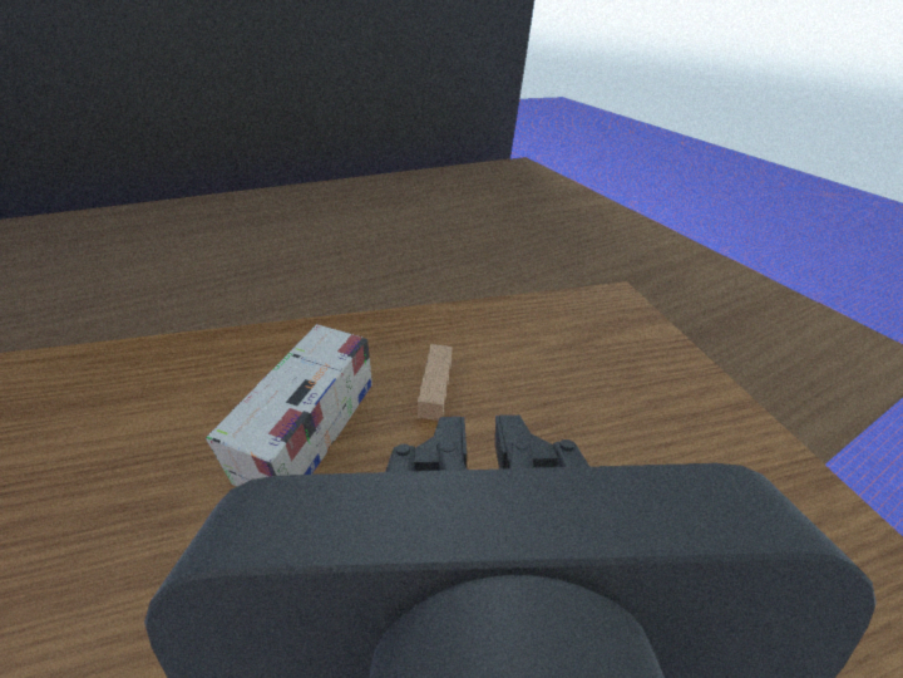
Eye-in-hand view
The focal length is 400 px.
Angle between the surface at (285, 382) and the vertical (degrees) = 90
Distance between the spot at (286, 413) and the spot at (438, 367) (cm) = 11.4
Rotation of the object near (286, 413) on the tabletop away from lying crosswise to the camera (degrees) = 71
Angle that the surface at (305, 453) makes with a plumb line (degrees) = 0
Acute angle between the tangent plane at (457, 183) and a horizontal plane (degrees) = 0
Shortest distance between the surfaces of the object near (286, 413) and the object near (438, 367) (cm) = 3.9
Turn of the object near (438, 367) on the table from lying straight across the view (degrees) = 84
